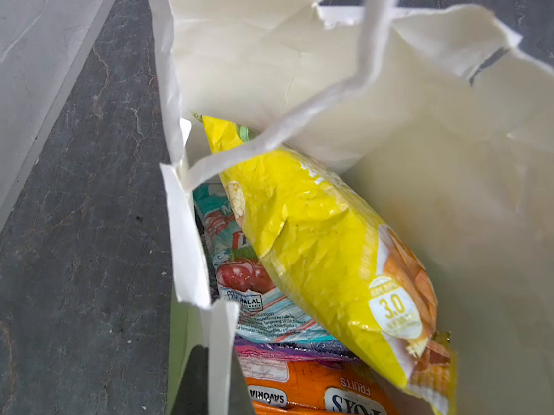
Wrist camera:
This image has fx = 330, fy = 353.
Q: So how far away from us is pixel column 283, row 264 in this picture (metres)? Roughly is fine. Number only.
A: 0.14
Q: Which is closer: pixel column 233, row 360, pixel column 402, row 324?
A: pixel column 233, row 360
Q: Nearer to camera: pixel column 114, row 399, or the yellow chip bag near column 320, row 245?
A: yellow chip bag near column 320, row 245
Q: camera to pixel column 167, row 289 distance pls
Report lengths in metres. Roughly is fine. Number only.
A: 0.34
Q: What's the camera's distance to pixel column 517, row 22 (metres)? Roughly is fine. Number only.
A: 0.37
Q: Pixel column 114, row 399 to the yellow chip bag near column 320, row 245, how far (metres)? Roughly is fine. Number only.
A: 0.31
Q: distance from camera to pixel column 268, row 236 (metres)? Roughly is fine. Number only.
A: 0.14
